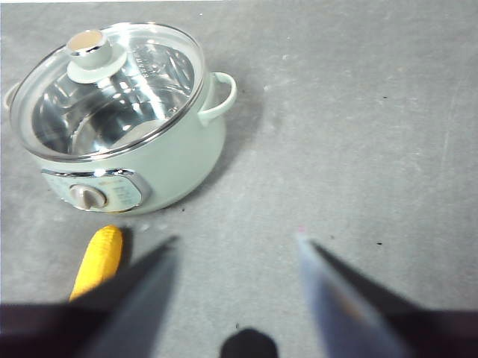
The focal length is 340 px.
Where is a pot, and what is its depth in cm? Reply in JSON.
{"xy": [123, 120], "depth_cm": 49.2}
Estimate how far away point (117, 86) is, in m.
0.46
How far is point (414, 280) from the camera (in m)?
0.36
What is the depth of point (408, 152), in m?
0.45
